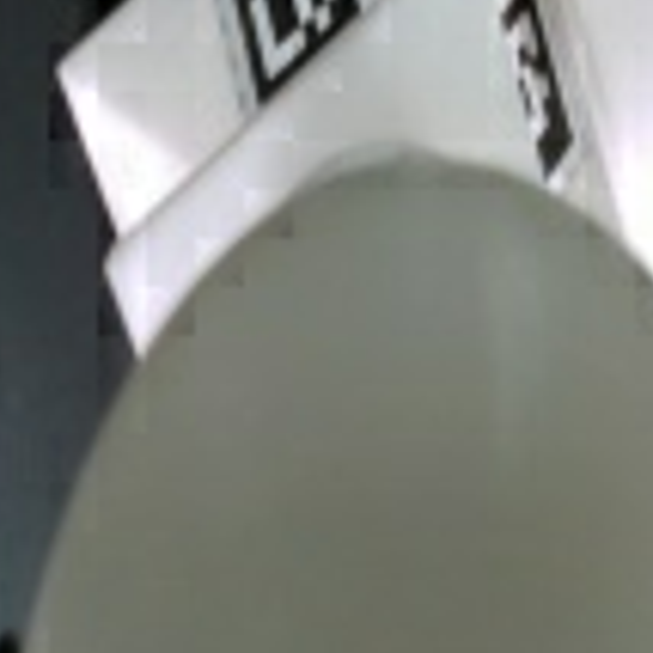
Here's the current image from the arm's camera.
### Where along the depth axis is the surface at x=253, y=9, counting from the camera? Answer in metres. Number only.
0.173

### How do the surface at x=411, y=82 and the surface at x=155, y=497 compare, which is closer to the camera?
surface at x=155, y=497

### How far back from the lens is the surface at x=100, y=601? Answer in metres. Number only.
0.066

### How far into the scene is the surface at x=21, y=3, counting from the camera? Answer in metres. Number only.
0.189

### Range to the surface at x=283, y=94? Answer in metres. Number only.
0.131

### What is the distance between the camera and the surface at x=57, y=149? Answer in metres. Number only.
0.194

